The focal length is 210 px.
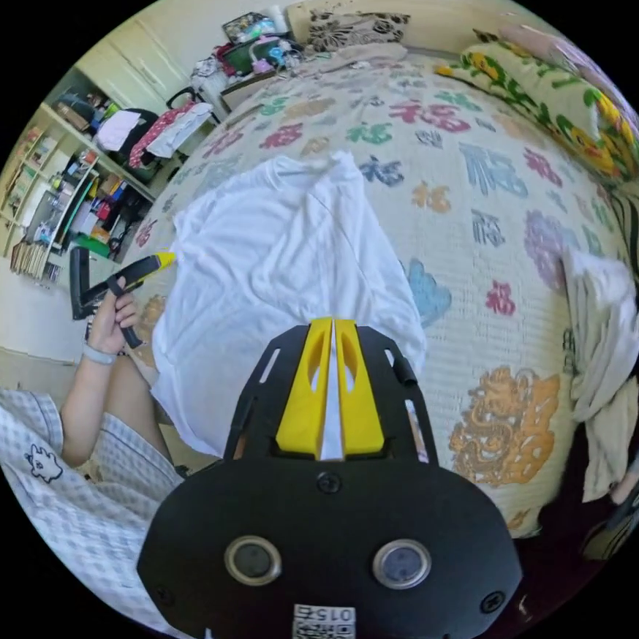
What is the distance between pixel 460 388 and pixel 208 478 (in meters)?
0.256

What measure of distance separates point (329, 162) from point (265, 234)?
0.618ft

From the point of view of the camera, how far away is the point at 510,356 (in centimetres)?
18.6

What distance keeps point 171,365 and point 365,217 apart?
1.394 feet

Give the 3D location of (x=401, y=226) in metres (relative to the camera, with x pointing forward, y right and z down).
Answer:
(0.263, 0.115, -0.134)

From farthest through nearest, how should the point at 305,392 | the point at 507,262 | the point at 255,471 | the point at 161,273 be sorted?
the point at 161,273 → the point at 507,262 → the point at 305,392 → the point at 255,471

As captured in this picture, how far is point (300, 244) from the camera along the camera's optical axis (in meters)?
0.304

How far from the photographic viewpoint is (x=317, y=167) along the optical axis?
33.6cm

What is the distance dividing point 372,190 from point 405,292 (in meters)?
0.182

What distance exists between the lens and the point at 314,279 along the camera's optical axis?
0.284 m

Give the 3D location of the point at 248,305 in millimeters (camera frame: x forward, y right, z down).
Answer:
(303, -107, -21)

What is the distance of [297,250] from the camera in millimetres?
303

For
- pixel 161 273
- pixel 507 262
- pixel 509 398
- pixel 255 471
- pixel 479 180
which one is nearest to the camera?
pixel 255 471

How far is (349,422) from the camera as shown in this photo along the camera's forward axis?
0.209ft

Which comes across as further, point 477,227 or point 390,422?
point 477,227

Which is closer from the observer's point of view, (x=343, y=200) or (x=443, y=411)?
(x=443, y=411)

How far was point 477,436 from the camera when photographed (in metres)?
0.179

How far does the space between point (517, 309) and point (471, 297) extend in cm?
7.3

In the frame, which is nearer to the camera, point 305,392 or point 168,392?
point 305,392

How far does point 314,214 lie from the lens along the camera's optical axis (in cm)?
30.9

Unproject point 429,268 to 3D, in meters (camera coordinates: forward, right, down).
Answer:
(0.241, 0.143, -0.067)

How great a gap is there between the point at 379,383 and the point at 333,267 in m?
0.225

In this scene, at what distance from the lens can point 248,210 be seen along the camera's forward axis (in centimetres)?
36.2
